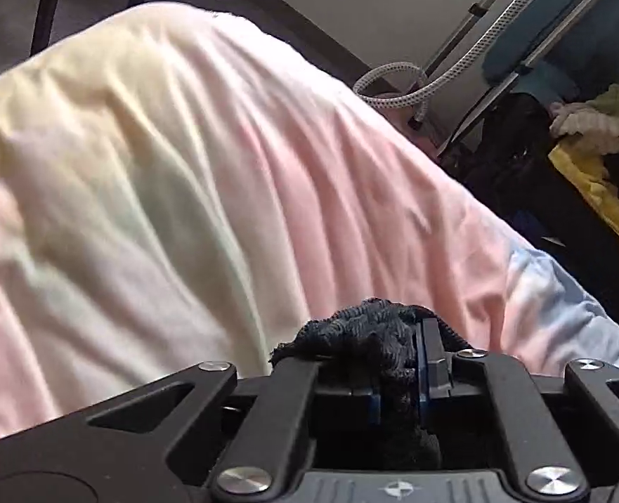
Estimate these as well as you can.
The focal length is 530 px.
Check the photo: how much farther is the surface at (500, 296) than the surface at (196, 320)? I need it in cm. Reply in plain English. Answer: Something like 10.6 centimeters.
When you look at this photo, can you tell me which of the two, the surface at (5, 206) or the surface at (335, 196), is positioned farther away from the camera that took it? Reply in plain English. Answer: The surface at (335, 196).
Is the surface at (477, 214) farther from the camera than the surface at (121, 138)? Answer: Yep.
Distance of the surface at (196, 320) relative to the surface at (335, 196)? I need it in cm. Reply in plain English. Answer: Close to 14.5 centimeters.
